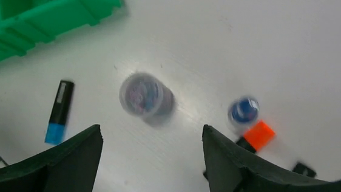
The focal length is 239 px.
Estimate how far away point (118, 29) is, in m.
0.395
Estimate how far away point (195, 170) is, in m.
0.323
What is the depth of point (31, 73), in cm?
42.2
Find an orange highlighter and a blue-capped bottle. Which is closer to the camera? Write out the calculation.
Orange highlighter: at (258, 135), depth ≈ 29.8 cm
Blue-capped bottle: at (243, 110), depth ≈ 20.3 cm
Compare the depths: 20.3 < 29.8
Answer: blue-capped bottle
